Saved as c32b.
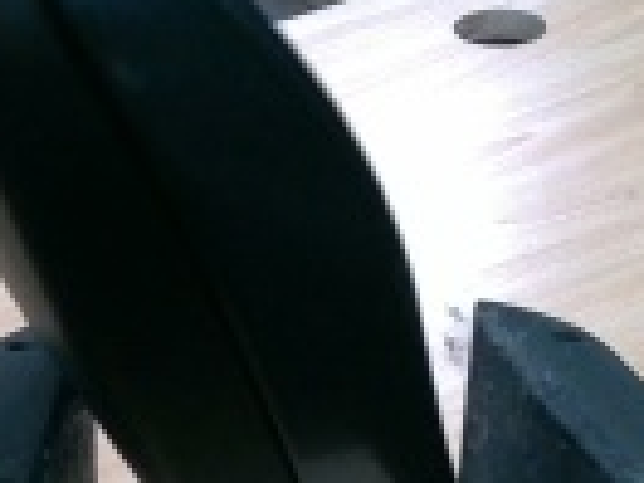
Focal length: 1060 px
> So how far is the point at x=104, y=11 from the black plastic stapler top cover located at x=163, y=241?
15 mm
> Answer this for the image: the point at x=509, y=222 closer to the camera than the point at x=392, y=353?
no
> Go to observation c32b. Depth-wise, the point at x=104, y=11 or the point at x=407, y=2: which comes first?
the point at x=104, y=11
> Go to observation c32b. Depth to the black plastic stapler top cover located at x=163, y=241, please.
69 mm
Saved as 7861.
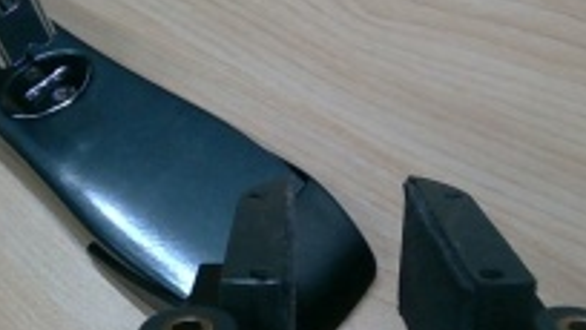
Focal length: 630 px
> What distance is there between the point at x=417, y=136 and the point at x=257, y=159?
51 mm
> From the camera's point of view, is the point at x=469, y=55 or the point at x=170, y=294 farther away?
the point at x=469, y=55
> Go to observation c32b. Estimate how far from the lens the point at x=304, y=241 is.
72 mm
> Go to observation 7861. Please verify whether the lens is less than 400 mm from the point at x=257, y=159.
yes
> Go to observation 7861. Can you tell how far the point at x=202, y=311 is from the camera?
71 mm
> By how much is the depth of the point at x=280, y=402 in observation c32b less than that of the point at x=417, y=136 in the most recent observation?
110 mm
